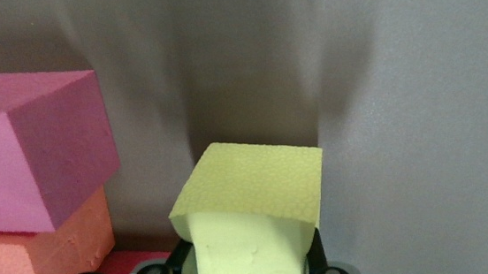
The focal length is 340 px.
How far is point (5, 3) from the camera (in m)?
0.170
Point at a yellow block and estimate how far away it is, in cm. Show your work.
Location: (247, 207)
Opposite edges: (177, 231), (312, 240)
Span in the image = √((312 − 177)² + (240 − 231)²) = 135 px
True span ≈ 5.3 cm
Depth = focal length × true span / span in the image = 340 × 5.3 / 135 = 13.3 cm
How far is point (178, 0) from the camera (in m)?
0.161
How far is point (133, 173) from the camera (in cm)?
20.6
